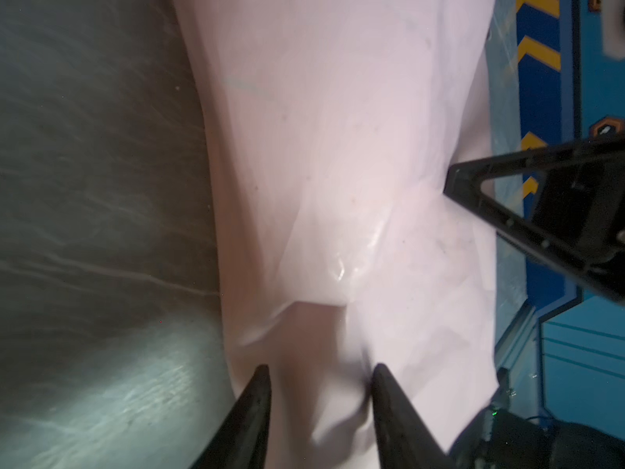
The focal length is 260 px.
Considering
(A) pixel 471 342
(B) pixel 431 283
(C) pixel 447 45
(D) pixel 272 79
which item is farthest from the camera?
(A) pixel 471 342

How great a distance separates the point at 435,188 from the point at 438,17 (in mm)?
59

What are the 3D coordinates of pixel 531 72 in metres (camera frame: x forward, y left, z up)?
(0.484, -0.420, 0.290)

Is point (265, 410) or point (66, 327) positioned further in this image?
point (66, 327)

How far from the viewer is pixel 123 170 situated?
0.112 meters

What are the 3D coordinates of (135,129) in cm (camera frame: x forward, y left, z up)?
(11.4, 7.5, 4.2)

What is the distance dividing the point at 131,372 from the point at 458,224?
0.537ft

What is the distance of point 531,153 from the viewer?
109mm

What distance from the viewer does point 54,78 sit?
3.88 inches

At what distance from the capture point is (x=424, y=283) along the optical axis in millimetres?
113

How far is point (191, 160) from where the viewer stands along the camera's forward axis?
0.127 m

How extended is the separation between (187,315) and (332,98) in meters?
0.113

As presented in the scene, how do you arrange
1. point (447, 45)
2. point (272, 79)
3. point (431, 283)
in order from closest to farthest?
point (272, 79)
point (447, 45)
point (431, 283)

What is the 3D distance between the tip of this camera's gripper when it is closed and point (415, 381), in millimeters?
46

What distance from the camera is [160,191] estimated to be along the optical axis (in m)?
0.120

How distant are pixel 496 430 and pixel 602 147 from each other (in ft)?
1.267

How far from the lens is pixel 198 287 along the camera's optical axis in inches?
5.16

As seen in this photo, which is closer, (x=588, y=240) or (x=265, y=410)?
(x=265, y=410)

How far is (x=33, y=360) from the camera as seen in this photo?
0.098m

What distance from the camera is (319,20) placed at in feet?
0.196

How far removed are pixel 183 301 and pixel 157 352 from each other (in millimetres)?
22

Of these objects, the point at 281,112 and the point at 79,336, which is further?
the point at 79,336

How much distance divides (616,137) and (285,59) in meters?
0.127

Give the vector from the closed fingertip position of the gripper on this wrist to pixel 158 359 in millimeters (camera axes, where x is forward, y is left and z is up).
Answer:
(27, 72, -3)

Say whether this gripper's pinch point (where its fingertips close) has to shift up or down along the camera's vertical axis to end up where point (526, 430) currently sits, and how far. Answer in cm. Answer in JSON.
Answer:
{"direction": "down", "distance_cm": 18.2}

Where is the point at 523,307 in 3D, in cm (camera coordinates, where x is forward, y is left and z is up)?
(54.6, -45.0, -14.6)

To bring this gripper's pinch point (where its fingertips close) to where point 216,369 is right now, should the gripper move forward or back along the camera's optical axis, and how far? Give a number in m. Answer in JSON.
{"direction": "forward", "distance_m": 0.043}
